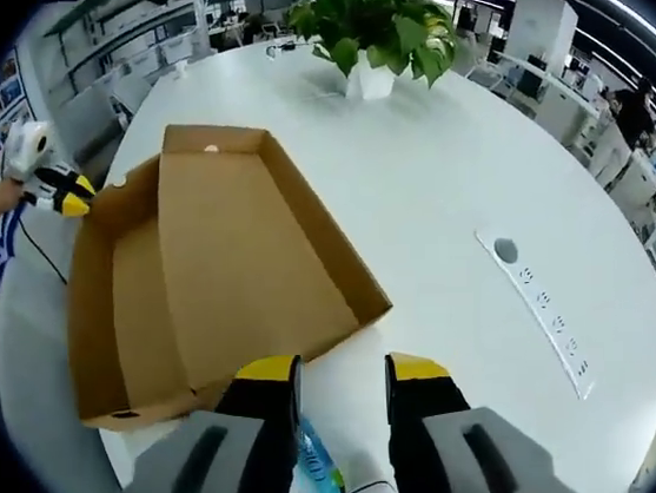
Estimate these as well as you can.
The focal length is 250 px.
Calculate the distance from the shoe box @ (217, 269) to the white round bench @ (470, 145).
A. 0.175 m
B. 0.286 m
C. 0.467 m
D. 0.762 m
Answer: C.
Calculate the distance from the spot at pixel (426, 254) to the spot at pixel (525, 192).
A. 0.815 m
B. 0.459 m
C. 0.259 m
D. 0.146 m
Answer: C.
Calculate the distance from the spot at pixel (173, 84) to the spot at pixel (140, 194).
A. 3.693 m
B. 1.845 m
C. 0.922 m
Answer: C.
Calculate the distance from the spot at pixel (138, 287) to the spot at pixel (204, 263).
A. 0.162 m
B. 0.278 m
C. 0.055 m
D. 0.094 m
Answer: A.
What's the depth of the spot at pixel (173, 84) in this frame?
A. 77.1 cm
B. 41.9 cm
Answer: A.
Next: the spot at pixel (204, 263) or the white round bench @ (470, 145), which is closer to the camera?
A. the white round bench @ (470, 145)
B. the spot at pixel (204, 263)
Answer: B.
